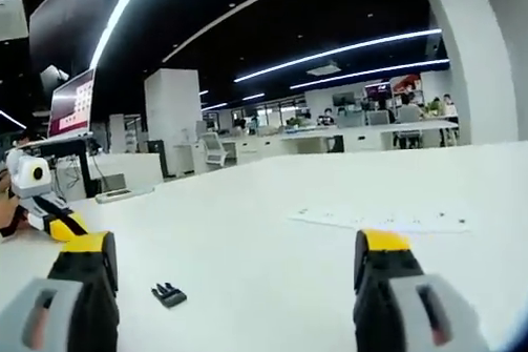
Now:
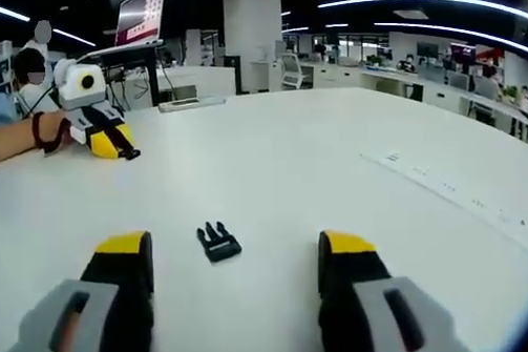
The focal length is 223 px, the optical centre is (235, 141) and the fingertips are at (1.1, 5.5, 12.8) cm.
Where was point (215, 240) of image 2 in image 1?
[166, 294]
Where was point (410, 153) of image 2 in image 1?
[336, 203]
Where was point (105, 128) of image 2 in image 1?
[60, 216]
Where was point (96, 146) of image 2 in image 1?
[55, 232]
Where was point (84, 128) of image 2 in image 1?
[41, 216]
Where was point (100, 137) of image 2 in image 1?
[58, 224]
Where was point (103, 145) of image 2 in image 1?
[62, 231]
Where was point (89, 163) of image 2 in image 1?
[49, 247]
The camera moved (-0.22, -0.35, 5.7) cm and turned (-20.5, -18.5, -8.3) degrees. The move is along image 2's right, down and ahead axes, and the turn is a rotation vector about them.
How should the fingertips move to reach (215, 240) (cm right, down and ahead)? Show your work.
In image 1: (166, 294)
Lens distortion: too large to triangulate
Estimated depth ≈ 12.4 cm
Right of the camera ≈ -1.2 cm
Down from the camera ≈ 5.9 cm
Offset = (right, down, depth) - fingertips = (-1.2, 5.9, 12.4) - (1.1, 5.5, 12.8) = (-2.3, 0.4, -0.4) cm
Between the fingers? maybe
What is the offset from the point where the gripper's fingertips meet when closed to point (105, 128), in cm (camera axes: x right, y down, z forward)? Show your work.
In image 1: (60, 216)
Lens distortion: too large to triangulate
Estimated depth ≈ 26.8 cm
Right of the camera ≈ -17.9 cm
Down from the camera ≈ -1.8 cm
Offset = (right, down, depth) - fingertips = (-17.9, -1.8, 26.8) - (1.1, 5.5, 12.8) = (-19.0, -7.3, 14.0) cm
Between the fingers? no
